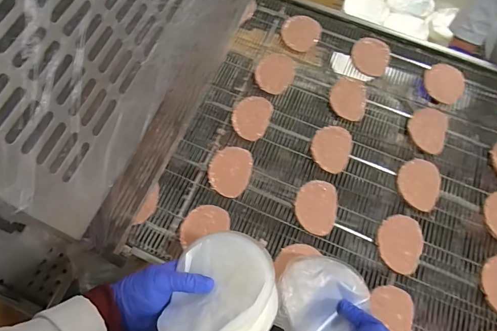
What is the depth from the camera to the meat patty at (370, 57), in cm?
77.1
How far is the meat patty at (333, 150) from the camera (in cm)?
67.5
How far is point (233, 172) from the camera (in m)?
0.647
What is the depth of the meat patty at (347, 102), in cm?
73.1
